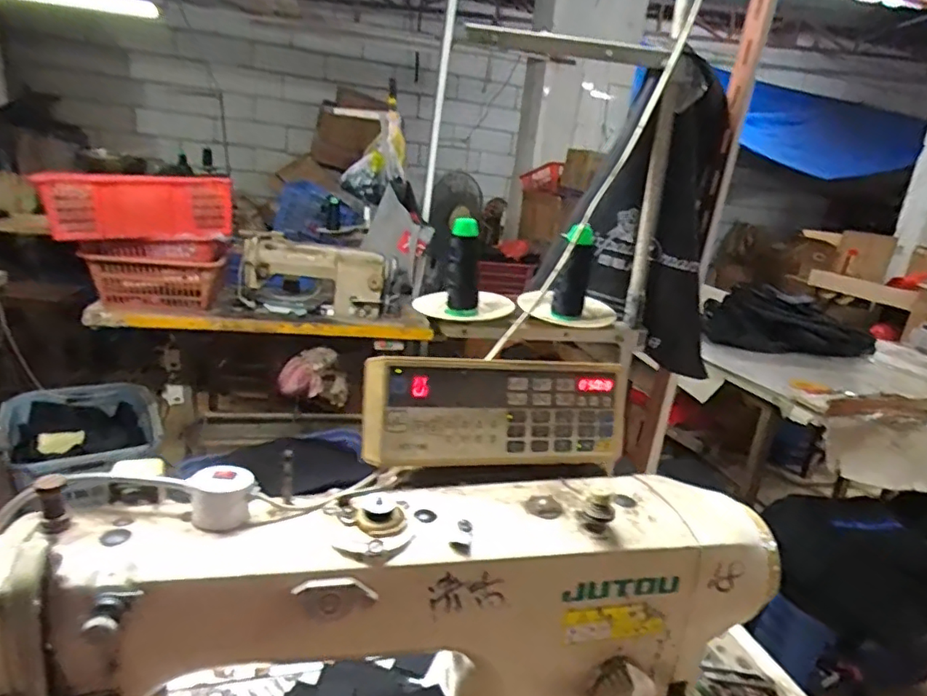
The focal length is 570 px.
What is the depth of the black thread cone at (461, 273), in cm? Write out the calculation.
Endpoints: (464, 216), (462, 316)
Real span ≈ 11.9 cm
Apparent span = √((464 − 462)² + (316 − 216)²) = 100 px
Depth = focal length × real span ÷ apparent span = 570 × 11.9 ÷ 100 = 67.8 cm
